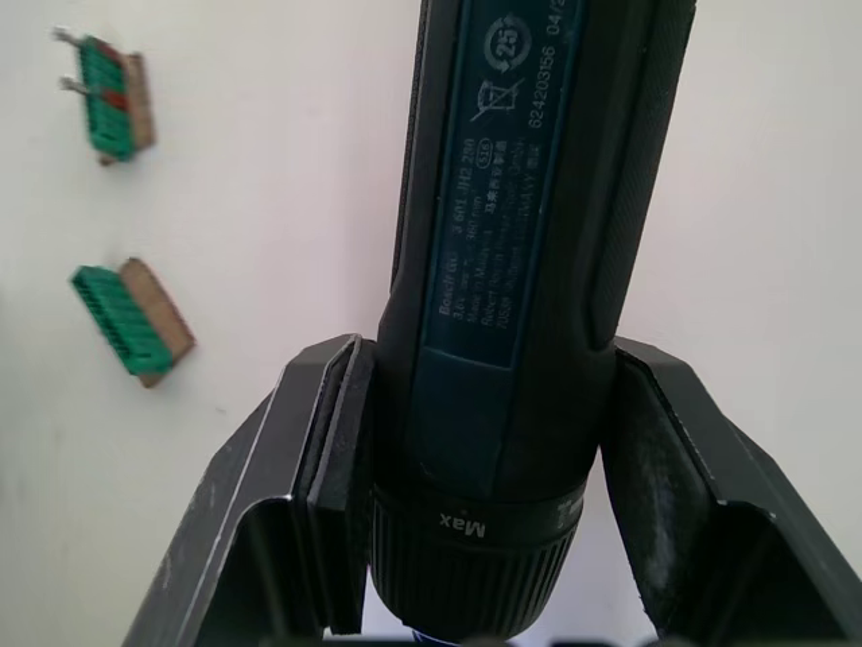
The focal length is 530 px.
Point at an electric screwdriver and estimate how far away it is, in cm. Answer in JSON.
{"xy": [543, 97], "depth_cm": 6.0}
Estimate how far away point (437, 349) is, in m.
0.07
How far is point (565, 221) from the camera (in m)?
0.06
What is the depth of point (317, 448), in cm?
6.4
